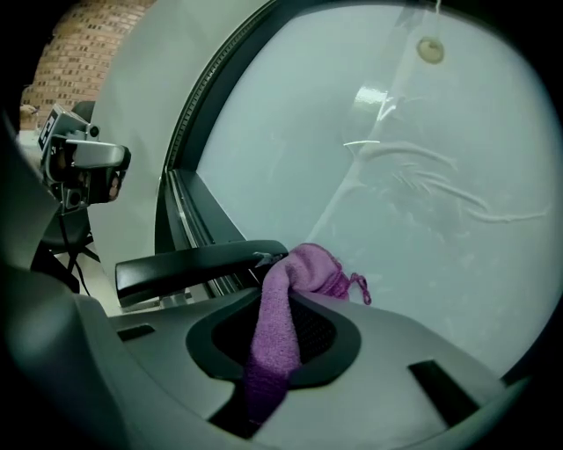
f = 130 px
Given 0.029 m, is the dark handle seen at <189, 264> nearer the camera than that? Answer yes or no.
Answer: no
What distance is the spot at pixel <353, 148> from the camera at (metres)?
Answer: The depth is 0.116 m.
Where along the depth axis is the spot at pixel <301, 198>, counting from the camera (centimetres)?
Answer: Roughly 15.1 cm.
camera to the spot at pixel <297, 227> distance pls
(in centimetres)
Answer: It's about 15.3 cm away.
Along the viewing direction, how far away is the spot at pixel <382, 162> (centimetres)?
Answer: Its depth is about 10.1 cm.
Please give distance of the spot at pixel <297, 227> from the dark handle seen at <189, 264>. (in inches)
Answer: That's roughly 4.6 in.
